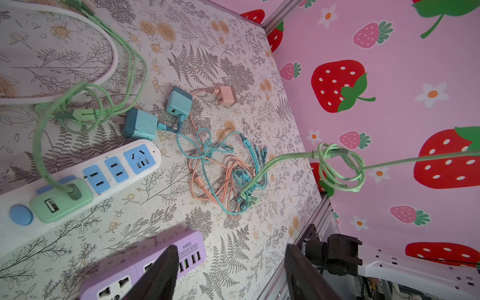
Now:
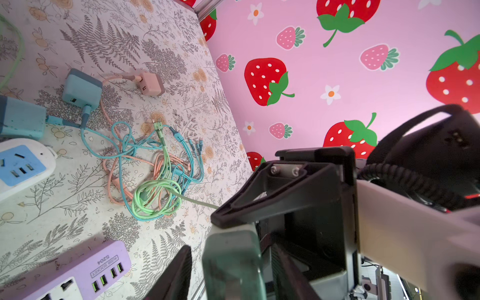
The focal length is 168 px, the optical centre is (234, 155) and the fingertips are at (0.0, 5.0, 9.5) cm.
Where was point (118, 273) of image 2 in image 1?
[196, 260]
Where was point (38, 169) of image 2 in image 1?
[151, 163]
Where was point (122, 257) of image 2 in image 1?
[200, 247]
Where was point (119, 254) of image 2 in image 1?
[198, 243]
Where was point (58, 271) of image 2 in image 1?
[157, 247]
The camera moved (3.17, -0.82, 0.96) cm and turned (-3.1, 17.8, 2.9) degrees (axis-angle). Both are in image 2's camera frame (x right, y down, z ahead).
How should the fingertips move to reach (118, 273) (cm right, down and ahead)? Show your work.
Same point in image 1: (196, 260)
Lens distortion: small
Without the rotation = (196, 260) rotated by (3.1, -17.8, -2.9) degrees = (143, 263)
Disparity in x = 143 - 118 = 25 px
Pixels from centre = 143 - 234 = -91 px
Depth = (focal length · move right - pixels from centre · move ahead) / disparity = (168 · 3.17 - (-91) · 0.96) / 25 = (532.56 - (-87.36)) / 25 = 619.92 / 25 = 24.8 cm
Right of the camera ≈ -17.1 cm
Down from the camera ≈ 16.3 cm
From the fingertips = (right, down, depth) - fingertips = (-17.1, 16.3, 24.8) - (0.0, 5.0, 9.5) = (-17.1, 11.3, 15.3) cm
Would the fingertips close on that exact spot? no
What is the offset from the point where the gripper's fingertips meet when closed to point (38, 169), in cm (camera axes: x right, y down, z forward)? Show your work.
Same point in image 1: (151, 163)
Lens distortion: small
Without the rotation = (151, 163) rotated by (3.1, -17.8, -2.9) degrees = (72, 161)
Disparity in x = 72 - 38 = 34 px
Pixels from centre = 72 - 234 = -162 px
Depth = (focal length · move right - pixels from centre · move ahead) / disparity = (168 · 3.17 - (-162) · 0.96) / 34 = (532.56 - (-155.52)) / 34 = 688.08 / 34 = 20.2 cm
Right of the camera = (x - centre x) · depth / focal length = (38 - 234) · 20.2 / 168 = -23.6 cm
Down from the camera = (y - centre y) · depth / focal length = (169 - 155) · 20.2 / 168 = 1.7 cm
From the fingertips = (right, down, depth) - fingertips = (-23.6, 1.7, 20.2) - (0.0, 5.0, 9.5) = (-23.6, -3.3, 10.7) cm
Would the fingertips close on that exact spot? no
